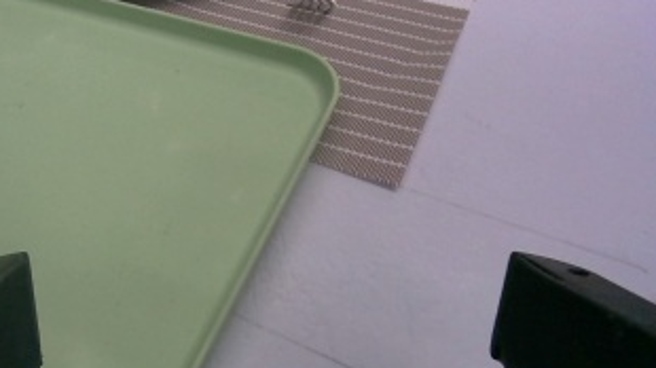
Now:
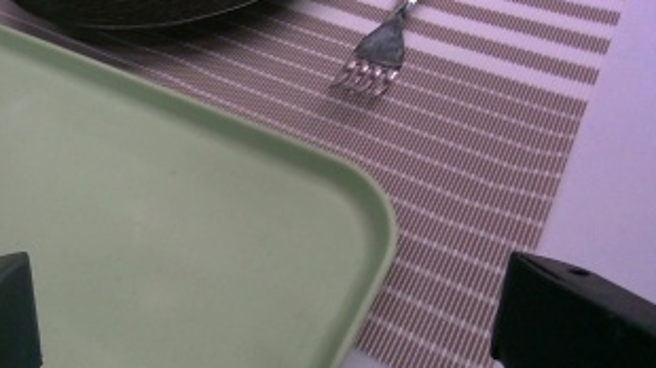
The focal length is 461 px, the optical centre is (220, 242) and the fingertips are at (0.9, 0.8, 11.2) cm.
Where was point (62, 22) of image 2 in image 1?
out of view
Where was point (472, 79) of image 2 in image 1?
[390, 1]
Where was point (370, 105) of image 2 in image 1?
[317, 21]
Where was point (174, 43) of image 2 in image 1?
out of view
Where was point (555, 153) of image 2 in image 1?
[448, 42]
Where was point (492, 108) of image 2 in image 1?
[403, 18]
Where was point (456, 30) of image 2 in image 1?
out of view
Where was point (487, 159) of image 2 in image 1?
[401, 49]
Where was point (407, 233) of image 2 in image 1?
[347, 96]
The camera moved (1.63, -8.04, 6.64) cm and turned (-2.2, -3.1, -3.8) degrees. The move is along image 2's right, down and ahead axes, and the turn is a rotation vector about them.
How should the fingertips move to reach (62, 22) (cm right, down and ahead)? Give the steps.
In image 1: out of view, so can't triangulate
Depth ≈ 22.6 cm
Right of the camera = (x - centre x) · depth / focal length = (62 - 220) · 22.6 / 461 = -7.7 cm
Down from the camera = (y - centre y) · depth / focal length = (22 - 242) · 22.6 / 461 = -10.8 cm
Offset = (right, down, depth) - fingertips = (-7.7, -10.8, 22.6) - (0.9, 0.8, 11.2) = (-8.6, -11.6, 11.4) cm
Between the fingers? no
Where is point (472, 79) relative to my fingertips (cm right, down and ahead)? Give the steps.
In image 1: (390, 1)
Lens distortion: small
Corrected for the turn = (390, 1) rotated by (2.2, 3.1, 3.8) degrees = (440, -15)
Disparity in y = -15 - 79 = -94 px
Pixels from centre = -15 - 242 = -257 px
Depth = (focal length · move down - pixels from centre · move ahead) / disparity = (461 · (-8.04) - (-257) · 6.64) / (-94) = (-3706.44 - (-1706.48)) / (-94) = -1999.96 / (-94) = 21.3 cm
Right of the camera ≈ 11.8 cm
Down from the camera ≈ -7.6 cm
Offset = (right, down, depth) - fingertips = (11.8, -7.6, 21.3) - (0.9, 0.8, 11.2) = (10.9, -8.4, 10.1) cm
Between the fingers? no
